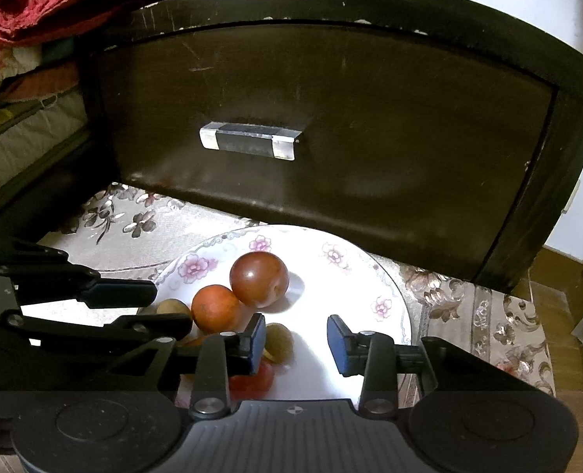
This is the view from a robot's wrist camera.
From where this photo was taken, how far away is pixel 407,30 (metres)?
0.139

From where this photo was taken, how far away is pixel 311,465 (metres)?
0.037

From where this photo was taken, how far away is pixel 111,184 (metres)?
0.351

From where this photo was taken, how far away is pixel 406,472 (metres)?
0.033

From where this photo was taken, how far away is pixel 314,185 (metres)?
0.247

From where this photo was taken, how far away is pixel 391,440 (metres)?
0.041

